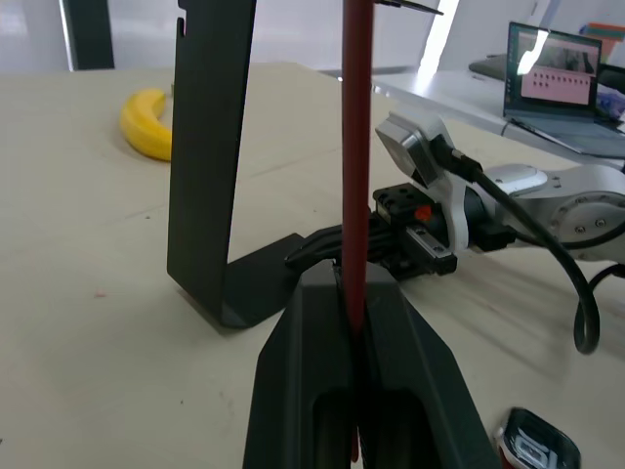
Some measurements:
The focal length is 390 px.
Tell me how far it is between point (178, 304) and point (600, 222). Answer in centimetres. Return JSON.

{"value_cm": 28.9}

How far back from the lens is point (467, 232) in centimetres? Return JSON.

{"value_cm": 26.4}

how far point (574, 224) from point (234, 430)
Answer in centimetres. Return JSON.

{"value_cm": 25.6}

